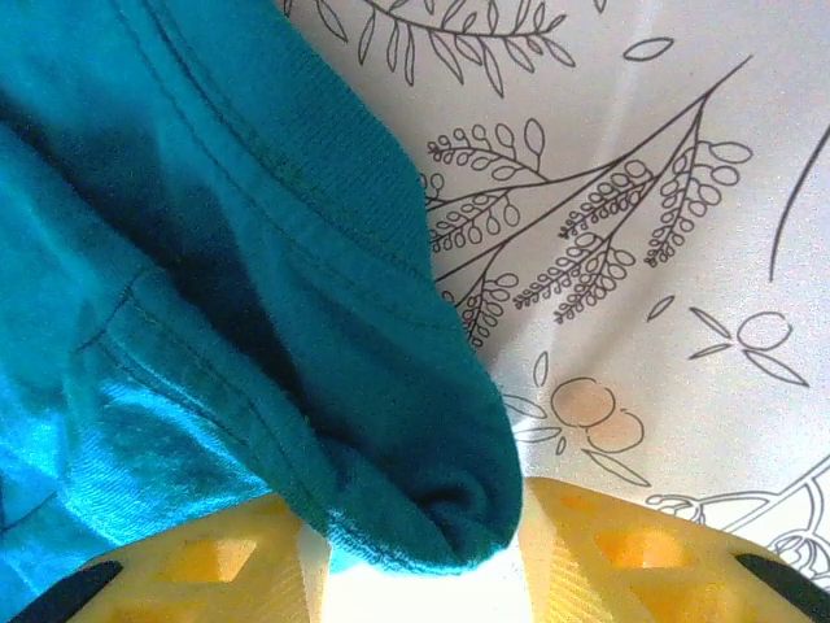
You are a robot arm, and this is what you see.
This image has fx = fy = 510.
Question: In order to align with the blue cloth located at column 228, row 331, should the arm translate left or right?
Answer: left

